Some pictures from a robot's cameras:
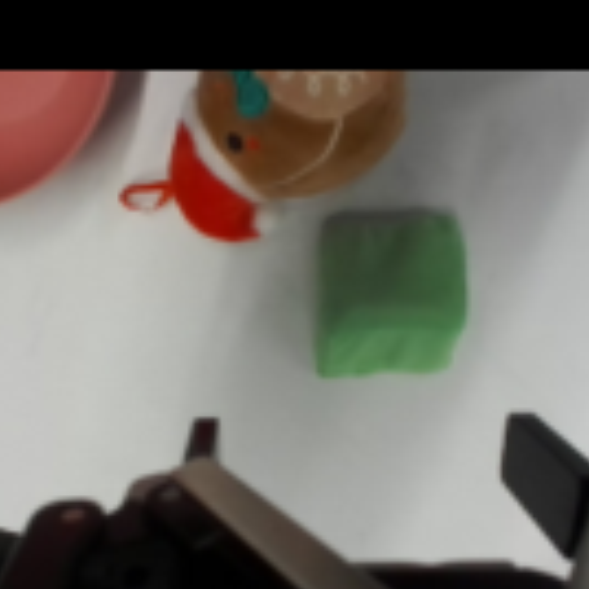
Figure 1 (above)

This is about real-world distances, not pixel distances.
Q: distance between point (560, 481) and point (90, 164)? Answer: 27.9 cm
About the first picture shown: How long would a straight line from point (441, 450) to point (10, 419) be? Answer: 29.1 cm
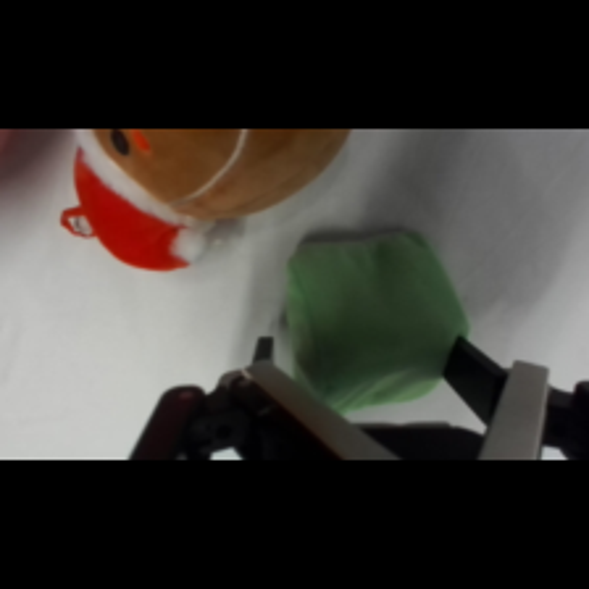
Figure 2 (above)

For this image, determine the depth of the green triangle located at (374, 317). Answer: 13.5 cm
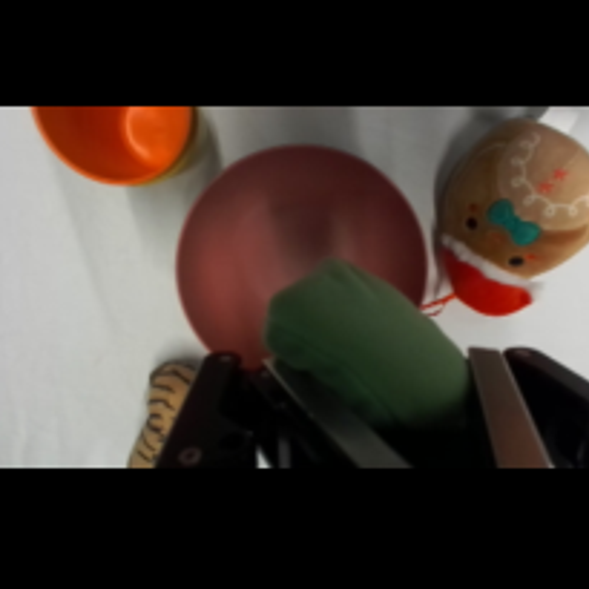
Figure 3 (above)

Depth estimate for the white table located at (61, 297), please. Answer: 30.3 cm
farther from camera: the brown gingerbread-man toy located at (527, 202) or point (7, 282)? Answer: point (7, 282)
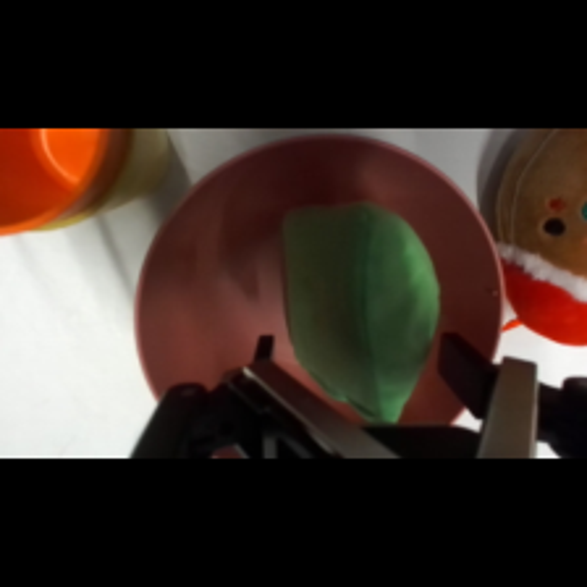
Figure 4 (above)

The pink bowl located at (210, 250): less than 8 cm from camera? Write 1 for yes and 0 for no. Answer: 0
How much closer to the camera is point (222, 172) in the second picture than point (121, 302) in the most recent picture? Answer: 10.2 cm
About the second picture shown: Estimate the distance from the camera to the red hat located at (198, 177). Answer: 9.9 cm
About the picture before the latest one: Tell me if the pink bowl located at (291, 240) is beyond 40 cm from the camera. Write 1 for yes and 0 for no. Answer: 0
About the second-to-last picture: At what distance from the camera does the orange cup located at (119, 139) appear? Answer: 25.1 cm
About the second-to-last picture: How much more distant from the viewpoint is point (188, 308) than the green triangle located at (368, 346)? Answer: 14.7 cm
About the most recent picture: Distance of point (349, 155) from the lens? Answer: 14.1 cm
